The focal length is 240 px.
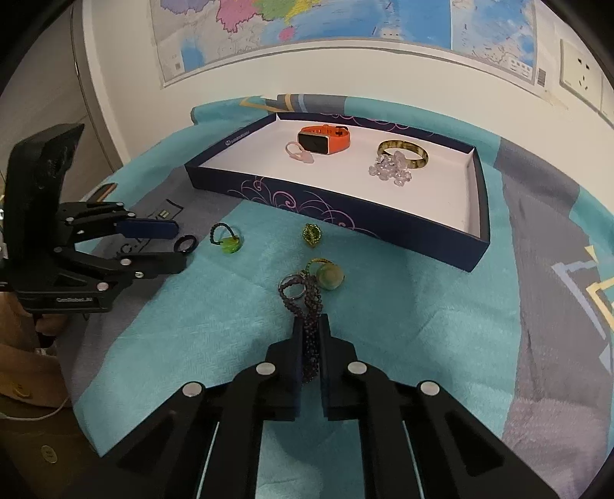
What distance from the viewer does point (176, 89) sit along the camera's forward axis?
1.550ft

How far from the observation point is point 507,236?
15.8cm

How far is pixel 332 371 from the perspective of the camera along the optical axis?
8.0 centimetres

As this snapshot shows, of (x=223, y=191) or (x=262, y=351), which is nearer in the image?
(x=262, y=351)

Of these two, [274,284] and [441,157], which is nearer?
[274,284]

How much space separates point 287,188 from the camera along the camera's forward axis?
17.3 centimetres

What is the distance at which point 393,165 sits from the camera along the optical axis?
20.3 cm

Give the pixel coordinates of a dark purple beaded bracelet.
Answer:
(307, 307)

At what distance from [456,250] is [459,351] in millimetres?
66

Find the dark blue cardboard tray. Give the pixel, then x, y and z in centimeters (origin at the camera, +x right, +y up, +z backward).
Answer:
(383,227), at (5.2, 2.6, -15.5)

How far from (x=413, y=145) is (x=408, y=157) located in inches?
0.98

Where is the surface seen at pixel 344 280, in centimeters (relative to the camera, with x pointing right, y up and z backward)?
(2.3, -1.0, -14.8)

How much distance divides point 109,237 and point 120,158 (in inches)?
50.52

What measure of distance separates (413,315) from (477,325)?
0.045 meters

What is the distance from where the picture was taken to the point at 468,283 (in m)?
0.135

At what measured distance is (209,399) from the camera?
0.065 meters

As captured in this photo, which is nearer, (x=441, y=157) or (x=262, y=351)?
(x=262, y=351)

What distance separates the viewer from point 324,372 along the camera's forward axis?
0.079 metres

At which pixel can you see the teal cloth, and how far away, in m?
(403, 326), 0.124 m

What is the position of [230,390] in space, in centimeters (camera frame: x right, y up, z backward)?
(-2.5, -4.0, -6.4)
